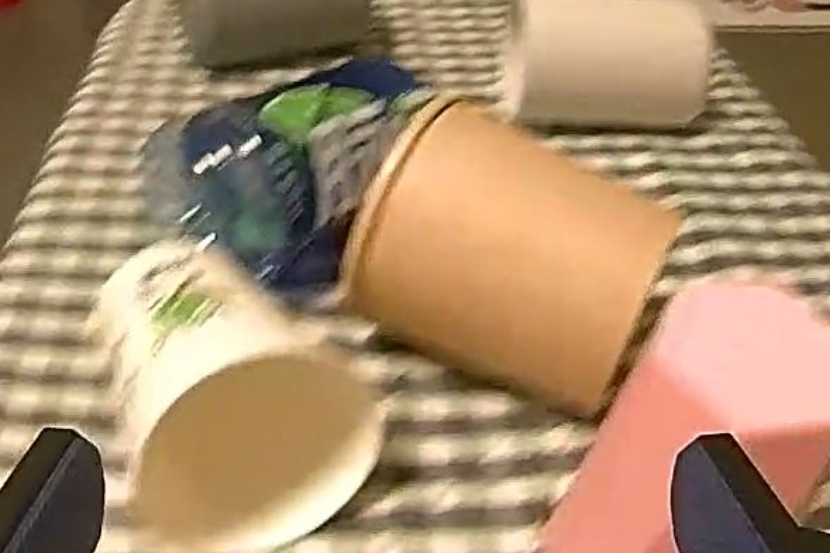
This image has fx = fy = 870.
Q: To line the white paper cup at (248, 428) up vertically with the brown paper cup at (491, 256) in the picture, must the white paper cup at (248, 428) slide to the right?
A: yes
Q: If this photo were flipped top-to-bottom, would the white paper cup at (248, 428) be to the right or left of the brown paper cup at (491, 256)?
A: left
